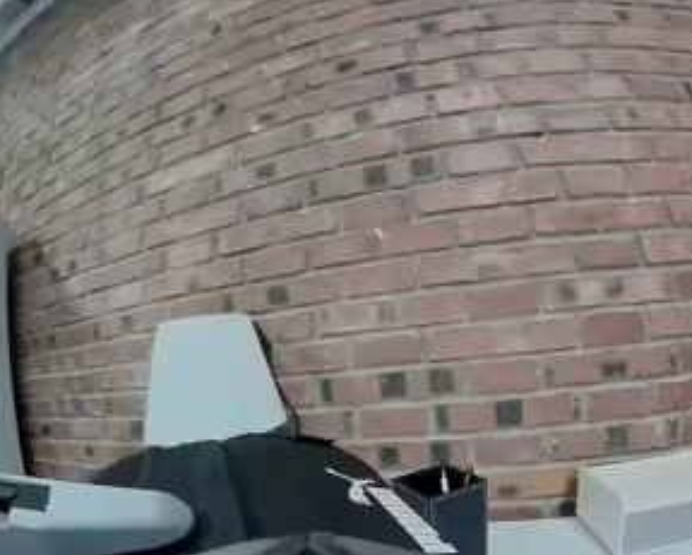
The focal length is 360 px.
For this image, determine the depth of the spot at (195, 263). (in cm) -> 69.4
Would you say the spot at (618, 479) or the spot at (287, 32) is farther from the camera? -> spot at (287, 32)
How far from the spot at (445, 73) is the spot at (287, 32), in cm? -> 35.2
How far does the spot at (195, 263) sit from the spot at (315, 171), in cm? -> 29.2
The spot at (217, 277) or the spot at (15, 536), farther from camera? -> spot at (217, 277)
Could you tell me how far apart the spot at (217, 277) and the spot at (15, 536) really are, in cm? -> 60.7
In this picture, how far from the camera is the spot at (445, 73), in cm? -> 64.8
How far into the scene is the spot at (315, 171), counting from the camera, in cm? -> 66.8
